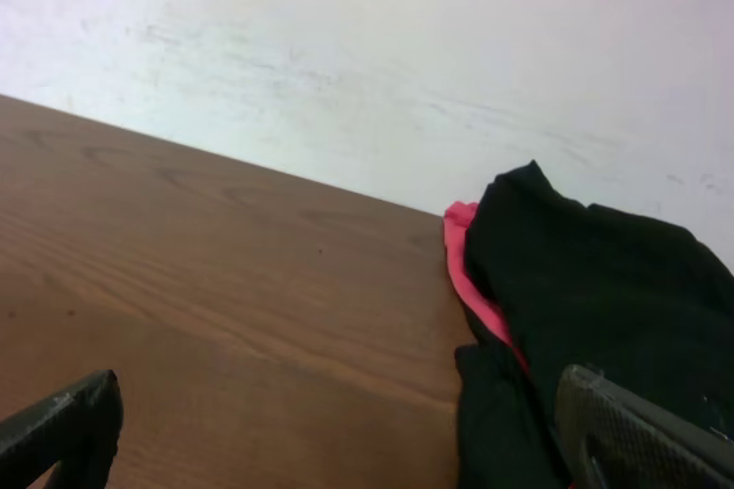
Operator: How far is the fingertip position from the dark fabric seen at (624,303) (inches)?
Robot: 16.4 inches
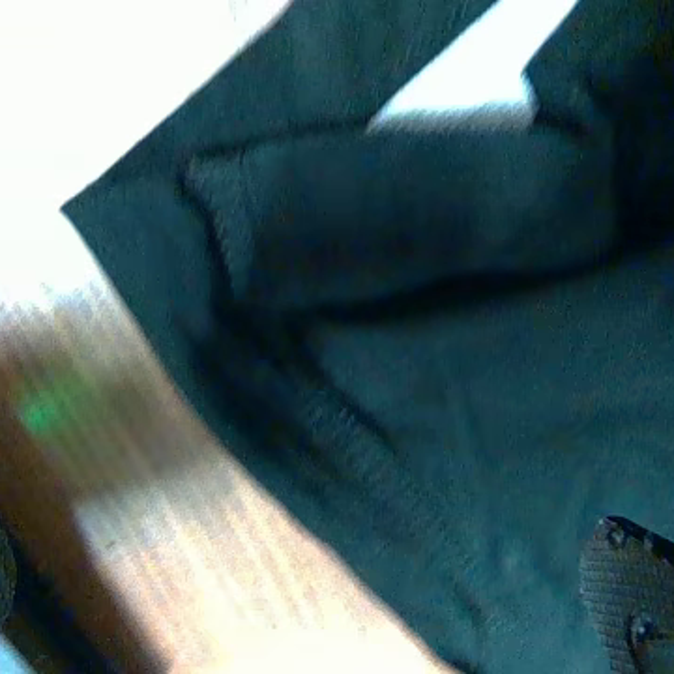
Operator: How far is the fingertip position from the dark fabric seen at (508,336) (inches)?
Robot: 3.2 inches
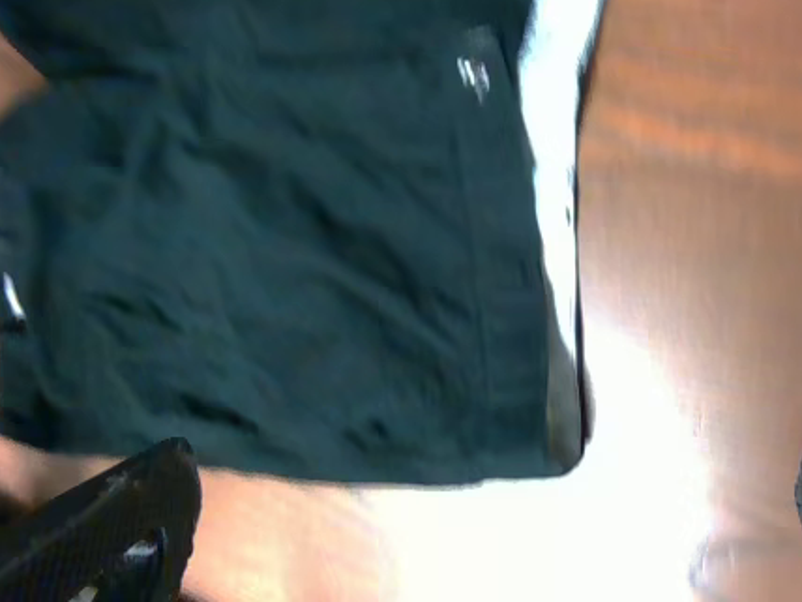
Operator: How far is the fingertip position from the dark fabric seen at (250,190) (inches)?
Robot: 13.4 inches
